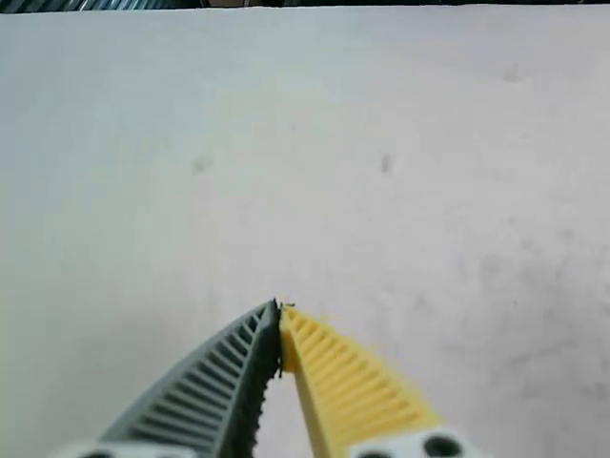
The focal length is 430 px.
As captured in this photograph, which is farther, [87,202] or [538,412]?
[87,202]

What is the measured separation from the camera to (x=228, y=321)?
260mm

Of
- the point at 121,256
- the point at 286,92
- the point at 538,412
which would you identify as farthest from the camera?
the point at 286,92

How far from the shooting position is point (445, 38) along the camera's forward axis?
0.39 metres

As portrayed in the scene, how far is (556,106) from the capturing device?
0.33m

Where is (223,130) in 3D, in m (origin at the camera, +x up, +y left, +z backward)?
(0.082, 0.067, -0.352)

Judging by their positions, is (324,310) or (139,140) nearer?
(324,310)

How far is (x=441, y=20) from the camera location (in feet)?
1.33

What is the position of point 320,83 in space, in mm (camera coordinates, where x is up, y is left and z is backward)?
(128, -13, -373)

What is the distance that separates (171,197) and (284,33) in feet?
0.68

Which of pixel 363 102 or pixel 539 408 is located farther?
pixel 363 102

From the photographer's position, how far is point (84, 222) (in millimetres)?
311

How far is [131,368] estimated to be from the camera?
0.25 metres

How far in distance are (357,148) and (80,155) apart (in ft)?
0.73

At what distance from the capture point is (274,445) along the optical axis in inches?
8.67

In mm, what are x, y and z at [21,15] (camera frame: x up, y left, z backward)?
(241, 319, -479)

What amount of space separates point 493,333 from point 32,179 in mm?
347

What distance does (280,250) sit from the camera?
28.4cm

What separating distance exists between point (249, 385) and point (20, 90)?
1.411 feet

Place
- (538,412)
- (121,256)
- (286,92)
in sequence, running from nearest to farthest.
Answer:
1. (538,412)
2. (121,256)
3. (286,92)

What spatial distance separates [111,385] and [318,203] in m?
0.17

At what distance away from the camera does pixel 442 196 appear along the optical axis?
297 millimetres

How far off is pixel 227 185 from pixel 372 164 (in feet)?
0.36
